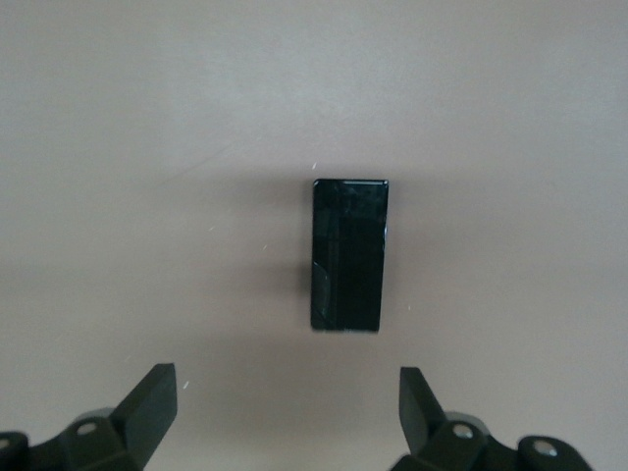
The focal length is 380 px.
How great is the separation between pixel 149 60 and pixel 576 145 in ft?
1.301

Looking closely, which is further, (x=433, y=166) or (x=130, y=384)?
(x=130, y=384)

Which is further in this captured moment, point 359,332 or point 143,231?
point 359,332

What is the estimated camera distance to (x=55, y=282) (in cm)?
38.0

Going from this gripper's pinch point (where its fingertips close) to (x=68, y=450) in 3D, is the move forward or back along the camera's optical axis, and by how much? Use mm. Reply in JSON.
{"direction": "back", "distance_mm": 66}

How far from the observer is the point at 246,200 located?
0.363 m

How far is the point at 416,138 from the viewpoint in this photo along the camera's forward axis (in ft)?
1.149

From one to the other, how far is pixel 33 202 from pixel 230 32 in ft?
0.802

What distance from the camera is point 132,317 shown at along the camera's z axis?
15.40 inches

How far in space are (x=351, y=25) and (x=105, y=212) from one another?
0.284m

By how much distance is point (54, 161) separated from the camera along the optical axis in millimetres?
349

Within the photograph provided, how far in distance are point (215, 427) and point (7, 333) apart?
0.241m

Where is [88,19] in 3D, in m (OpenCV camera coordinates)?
(-0.193, -0.185, 0.319)

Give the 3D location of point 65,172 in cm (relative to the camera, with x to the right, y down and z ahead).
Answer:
(-23.5, -6.1, 35.2)

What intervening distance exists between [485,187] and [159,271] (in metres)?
0.330

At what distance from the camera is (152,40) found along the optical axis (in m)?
0.324

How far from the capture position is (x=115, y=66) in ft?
1.080

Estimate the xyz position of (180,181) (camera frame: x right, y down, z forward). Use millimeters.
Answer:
(-128, -53, 356)

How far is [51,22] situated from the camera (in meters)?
0.319

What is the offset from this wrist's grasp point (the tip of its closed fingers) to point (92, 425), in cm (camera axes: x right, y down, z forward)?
(-5.4, -0.5, -5.5)

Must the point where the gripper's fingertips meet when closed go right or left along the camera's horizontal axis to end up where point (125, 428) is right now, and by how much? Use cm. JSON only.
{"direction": "left", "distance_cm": 4.6}

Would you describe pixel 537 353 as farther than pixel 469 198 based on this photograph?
Yes

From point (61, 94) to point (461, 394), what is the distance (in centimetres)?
50.1

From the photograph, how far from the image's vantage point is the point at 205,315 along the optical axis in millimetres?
392

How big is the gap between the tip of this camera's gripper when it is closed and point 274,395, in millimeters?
282
